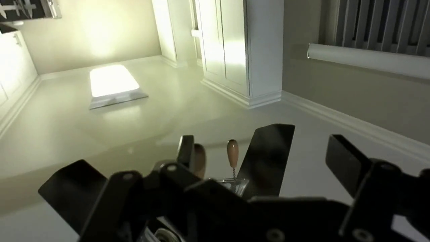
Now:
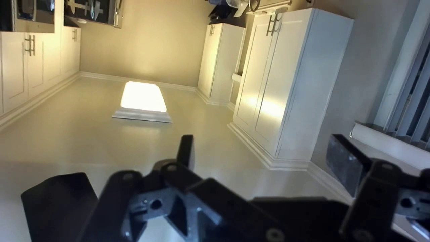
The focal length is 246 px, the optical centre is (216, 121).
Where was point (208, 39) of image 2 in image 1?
[155, 2]
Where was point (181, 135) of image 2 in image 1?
[160, 105]
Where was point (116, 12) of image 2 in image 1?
[50, 3]
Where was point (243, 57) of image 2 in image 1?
[196, 9]
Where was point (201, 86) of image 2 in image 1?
[165, 52]
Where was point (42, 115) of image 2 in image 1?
[22, 129]
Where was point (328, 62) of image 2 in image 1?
out of view
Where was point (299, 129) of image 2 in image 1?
[263, 64]
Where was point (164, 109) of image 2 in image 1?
[137, 86]
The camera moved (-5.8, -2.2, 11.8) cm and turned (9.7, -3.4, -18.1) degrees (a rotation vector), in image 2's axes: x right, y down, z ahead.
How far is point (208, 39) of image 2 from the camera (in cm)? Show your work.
In image 1: (155, 2)
Lens distortion: small
Corrected for the turn = (155, 2) rotated by (-9.7, 3.4, 18.1) degrees = (204, 41)
Shift in x = 204 - 208 = -4 px, too small to triangulate
Depth by eye ≈ 405.4 cm
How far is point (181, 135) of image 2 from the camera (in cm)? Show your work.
In image 1: (160, 105)
Lens distortion: small
Corrected for the turn = (160, 105) rotated by (-9.7, 3.4, 18.1) degrees = (176, 132)
Shift in x = 176 - 181 = -5 px, too small to triangulate
Depth by eye ≈ 215.7 cm
